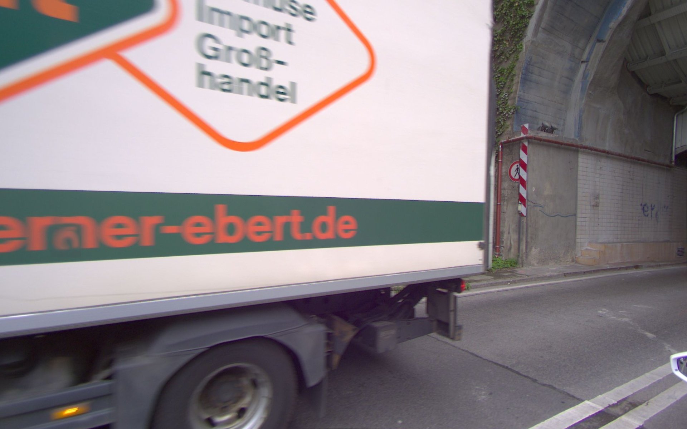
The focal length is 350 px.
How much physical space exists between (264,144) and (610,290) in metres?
8.19

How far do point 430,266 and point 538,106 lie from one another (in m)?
1.83

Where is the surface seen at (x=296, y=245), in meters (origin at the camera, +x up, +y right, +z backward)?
(-0.16, -0.29, -2.02)

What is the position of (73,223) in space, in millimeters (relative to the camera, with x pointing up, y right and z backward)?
(-27, -1154, -1488)

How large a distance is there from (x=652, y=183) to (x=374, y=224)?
16.6 metres

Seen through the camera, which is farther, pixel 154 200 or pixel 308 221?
pixel 308 221

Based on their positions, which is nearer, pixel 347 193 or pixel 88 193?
pixel 88 193

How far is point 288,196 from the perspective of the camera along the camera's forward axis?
6.55ft

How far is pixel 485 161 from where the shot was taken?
9.22 feet

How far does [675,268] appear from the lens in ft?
35.3

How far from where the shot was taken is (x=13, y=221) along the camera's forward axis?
137cm

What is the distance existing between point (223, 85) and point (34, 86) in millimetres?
740

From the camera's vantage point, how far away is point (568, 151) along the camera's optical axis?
1093cm

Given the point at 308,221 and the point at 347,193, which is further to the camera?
the point at 347,193

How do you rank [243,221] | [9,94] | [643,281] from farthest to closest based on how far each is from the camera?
[643,281] > [243,221] > [9,94]

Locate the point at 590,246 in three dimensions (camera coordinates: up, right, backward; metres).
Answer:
(-0.90, 7.78, -11.23)

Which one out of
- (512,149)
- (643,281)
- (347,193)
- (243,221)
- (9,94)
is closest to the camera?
(9,94)

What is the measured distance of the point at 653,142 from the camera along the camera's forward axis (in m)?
13.7

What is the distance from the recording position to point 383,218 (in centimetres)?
236

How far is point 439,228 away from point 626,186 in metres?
13.9

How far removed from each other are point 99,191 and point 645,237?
687 inches

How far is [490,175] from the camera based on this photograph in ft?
9.41

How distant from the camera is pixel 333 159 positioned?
7.05 ft
